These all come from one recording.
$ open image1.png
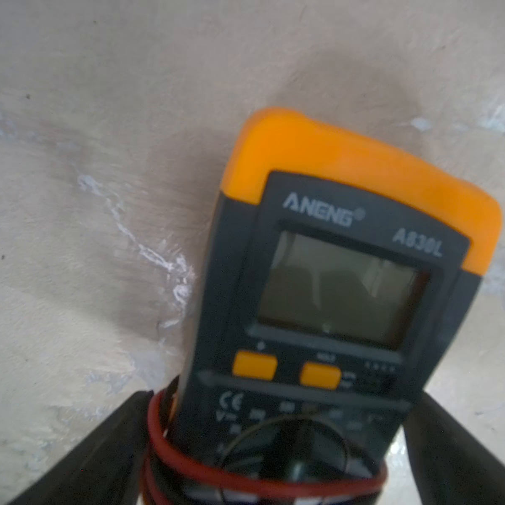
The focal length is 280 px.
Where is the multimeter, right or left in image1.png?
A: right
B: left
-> A: right
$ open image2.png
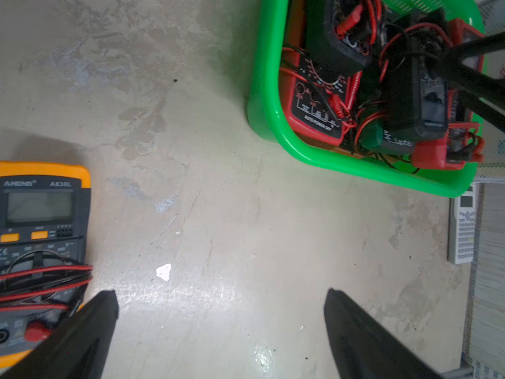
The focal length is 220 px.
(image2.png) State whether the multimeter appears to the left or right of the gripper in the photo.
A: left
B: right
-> A: left
